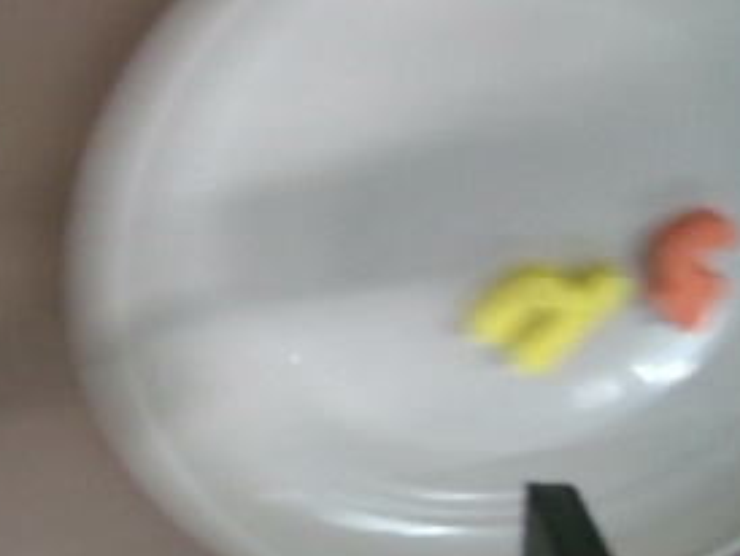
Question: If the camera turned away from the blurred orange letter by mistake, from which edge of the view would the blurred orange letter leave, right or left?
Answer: right

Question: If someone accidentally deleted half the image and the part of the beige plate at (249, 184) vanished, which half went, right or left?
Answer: left

